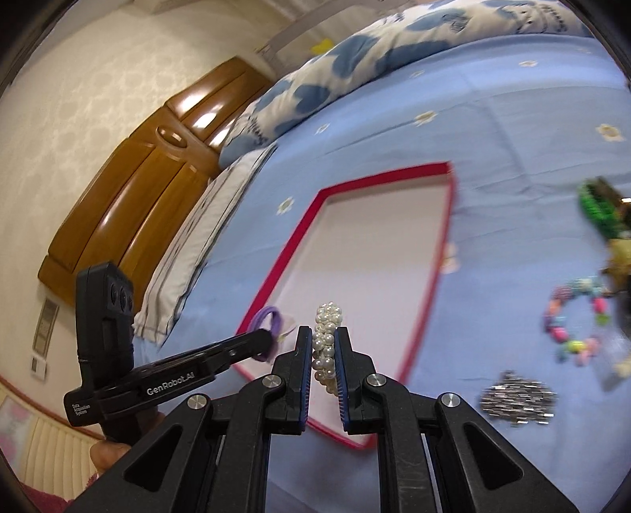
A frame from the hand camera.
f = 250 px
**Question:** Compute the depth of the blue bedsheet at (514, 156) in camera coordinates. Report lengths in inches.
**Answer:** 8 inches

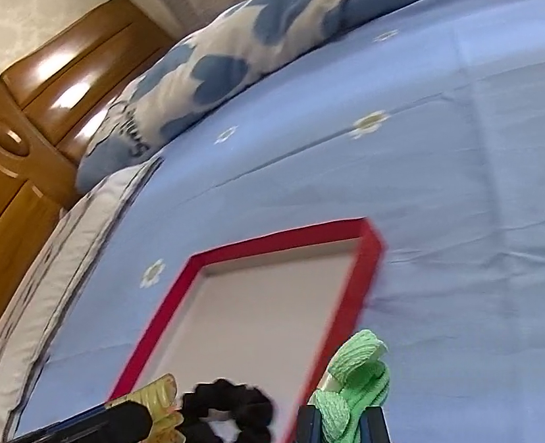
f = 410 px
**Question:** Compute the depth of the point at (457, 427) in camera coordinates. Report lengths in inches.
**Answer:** 6 inches

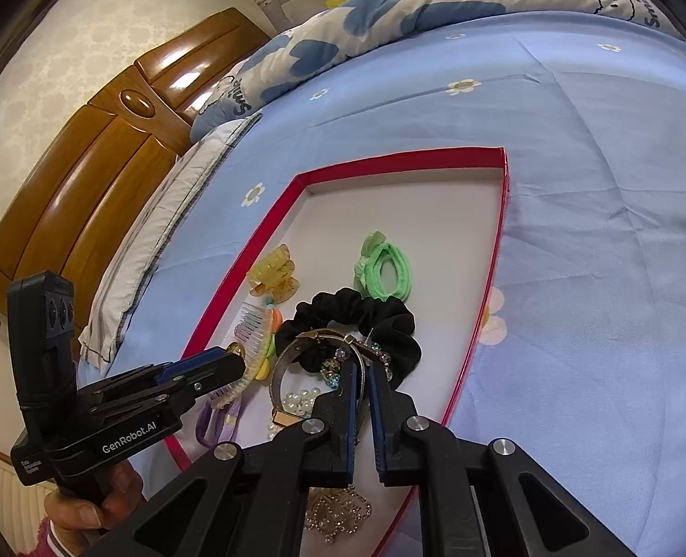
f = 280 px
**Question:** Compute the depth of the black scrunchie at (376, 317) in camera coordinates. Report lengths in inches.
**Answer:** 6 inches

